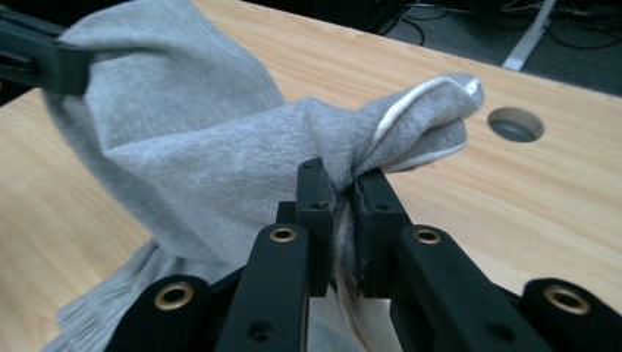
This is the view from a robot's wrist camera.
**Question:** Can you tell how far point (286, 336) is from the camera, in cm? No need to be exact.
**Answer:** 5 cm

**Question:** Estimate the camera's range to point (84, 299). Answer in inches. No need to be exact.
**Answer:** 9 in

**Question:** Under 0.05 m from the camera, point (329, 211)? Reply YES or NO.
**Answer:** NO

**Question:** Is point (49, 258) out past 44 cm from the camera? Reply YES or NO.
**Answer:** NO

